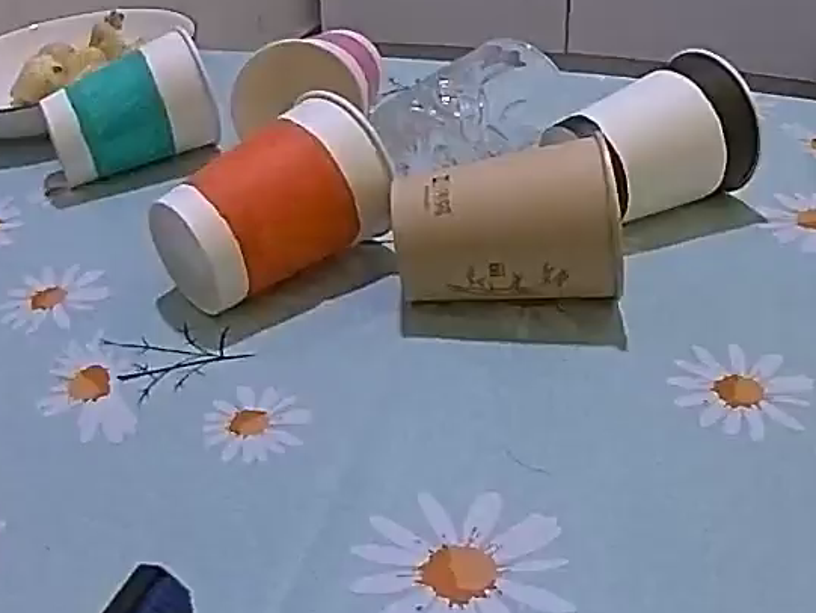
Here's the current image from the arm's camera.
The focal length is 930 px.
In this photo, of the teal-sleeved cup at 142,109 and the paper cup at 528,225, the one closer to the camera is the paper cup.
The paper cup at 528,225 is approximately 0.06 m in width.
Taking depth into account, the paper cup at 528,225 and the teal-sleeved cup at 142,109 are 0.25 m apart.
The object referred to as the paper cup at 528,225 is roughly 0.09 m long.
